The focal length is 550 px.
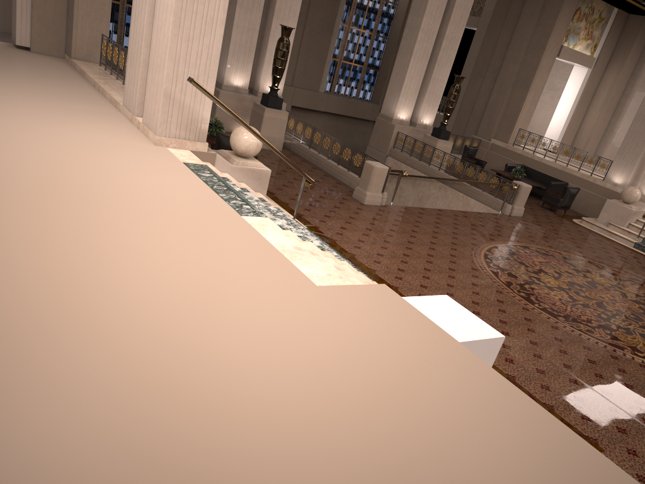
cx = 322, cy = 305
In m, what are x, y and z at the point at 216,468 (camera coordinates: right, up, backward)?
(-0.49, -0.75, -2.57)

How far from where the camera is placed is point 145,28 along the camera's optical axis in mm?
7661

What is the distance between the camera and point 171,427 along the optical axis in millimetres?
2736

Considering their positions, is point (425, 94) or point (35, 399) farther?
point (425, 94)

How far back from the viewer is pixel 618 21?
2054cm

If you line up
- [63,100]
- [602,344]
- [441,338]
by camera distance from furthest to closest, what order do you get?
1. [63,100]
2. [602,344]
3. [441,338]

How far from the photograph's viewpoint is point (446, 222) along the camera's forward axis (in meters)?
11.9

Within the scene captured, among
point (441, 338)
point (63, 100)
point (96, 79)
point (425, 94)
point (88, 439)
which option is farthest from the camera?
point (425, 94)

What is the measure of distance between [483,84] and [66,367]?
20742 millimetres

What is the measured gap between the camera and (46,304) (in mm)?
3418

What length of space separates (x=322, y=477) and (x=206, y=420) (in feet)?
2.17

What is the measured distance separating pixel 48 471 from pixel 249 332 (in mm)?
1652

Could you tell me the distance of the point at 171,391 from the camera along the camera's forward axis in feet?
9.79

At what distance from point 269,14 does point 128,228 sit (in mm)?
11455

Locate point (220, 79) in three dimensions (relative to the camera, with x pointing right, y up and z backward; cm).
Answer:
(-262, 580, -1422)

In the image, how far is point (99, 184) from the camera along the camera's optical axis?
5.55 meters

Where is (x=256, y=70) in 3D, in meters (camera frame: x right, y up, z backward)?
(-1.74, 6.22, -14.71)

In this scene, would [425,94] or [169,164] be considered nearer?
[169,164]

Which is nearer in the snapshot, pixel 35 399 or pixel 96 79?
pixel 35 399

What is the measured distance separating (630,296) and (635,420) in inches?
203

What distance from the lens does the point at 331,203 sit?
10870mm

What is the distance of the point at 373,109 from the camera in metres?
24.6

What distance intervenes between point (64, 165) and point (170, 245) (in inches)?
80.5
